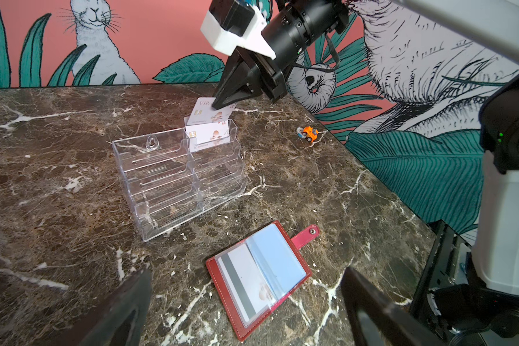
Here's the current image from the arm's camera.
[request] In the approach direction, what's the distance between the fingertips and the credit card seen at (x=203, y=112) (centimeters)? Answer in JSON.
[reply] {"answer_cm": 25}
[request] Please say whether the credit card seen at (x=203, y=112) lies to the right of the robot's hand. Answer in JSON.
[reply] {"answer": false}
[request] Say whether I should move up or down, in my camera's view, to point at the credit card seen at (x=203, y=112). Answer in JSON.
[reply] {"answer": "up"}
